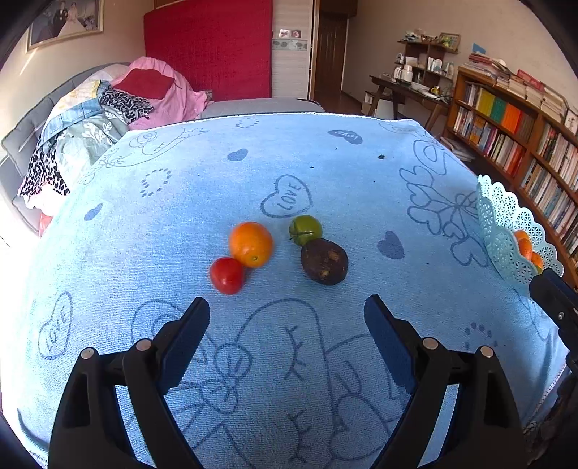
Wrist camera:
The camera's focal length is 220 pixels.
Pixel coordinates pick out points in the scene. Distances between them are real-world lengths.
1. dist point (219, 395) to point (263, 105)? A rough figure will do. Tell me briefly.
distance from point (219, 395) to point (263, 105) is roughly 2.05m
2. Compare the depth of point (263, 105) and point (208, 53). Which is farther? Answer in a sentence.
Between point (263, 105) and point (208, 53), the more distant from the lens is point (208, 53).
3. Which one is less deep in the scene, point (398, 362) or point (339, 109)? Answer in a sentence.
Between point (339, 109) and point (398, 362), the nearer to the camera turns out to be point (398, 362).
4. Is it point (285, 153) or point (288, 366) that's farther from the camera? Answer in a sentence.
Of point (285, 153) and point (288, 366), the more remote from the camera is point (285, 153).
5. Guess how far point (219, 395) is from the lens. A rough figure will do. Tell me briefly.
Measured from the camera, point (219, 395) is 0.12m away.
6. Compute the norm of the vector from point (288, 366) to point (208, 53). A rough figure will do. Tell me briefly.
The Euclidean distance from point (288, 366) to point (208, 53) measures 3.21m.
